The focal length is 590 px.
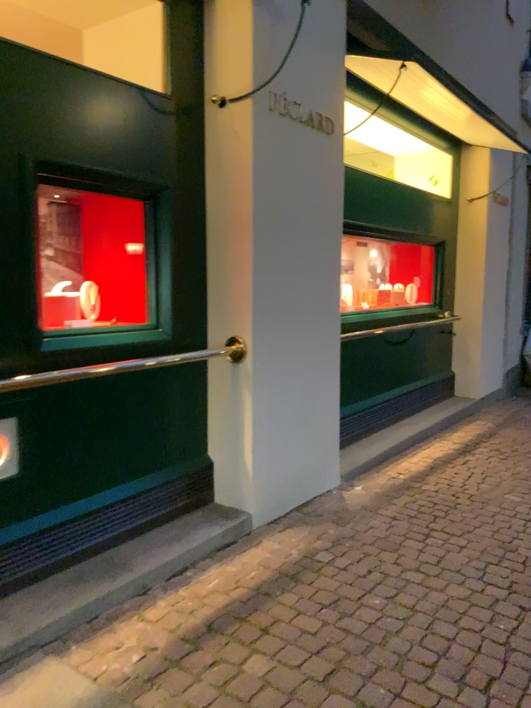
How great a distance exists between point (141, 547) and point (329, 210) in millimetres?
2158

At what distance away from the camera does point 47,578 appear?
240 centimetres

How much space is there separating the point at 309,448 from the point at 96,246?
1747 mm

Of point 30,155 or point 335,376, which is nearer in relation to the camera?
point 30,155

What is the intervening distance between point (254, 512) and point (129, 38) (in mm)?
2673

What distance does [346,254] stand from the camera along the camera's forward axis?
469 centimetres

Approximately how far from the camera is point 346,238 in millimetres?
4598

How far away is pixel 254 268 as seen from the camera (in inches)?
122

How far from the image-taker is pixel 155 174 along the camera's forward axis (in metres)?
2.85

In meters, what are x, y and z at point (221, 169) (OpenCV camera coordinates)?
(-0.23, -0.94, 3.10)

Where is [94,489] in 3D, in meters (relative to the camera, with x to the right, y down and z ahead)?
(-0.78, 0.66, 2.70)

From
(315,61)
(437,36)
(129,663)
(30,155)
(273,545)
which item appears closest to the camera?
(129,663)

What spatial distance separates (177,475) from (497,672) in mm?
1714

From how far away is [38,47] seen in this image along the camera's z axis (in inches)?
142

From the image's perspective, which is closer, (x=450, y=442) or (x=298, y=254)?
(x=298, y=254)

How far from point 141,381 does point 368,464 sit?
2097 millimetres

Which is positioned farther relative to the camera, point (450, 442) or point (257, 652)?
point (450, 442)

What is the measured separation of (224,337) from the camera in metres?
3.20

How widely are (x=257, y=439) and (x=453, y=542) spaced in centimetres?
117

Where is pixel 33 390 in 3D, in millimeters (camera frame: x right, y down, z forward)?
(-943, 178, 2400)

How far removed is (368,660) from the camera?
2115 millimetres

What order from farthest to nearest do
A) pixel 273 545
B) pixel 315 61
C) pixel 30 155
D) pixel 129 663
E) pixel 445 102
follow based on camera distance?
pixel 445 102 → pixel 315 61 → pixel 273 545 → pixel 30 155 → pixel 129 663

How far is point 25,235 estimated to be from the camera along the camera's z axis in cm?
230
